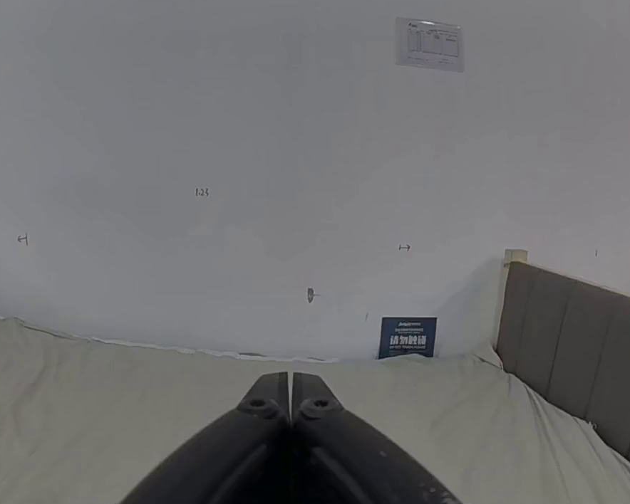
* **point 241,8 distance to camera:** 1.072 m.
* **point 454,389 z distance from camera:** 0.945 m.
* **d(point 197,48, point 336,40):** 0.429 m.
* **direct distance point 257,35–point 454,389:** 1.131 m.
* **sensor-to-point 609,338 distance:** 0.654 m.
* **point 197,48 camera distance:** 1.084 m.
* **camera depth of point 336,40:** 1.104 m.
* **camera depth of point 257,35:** 1.089 m.
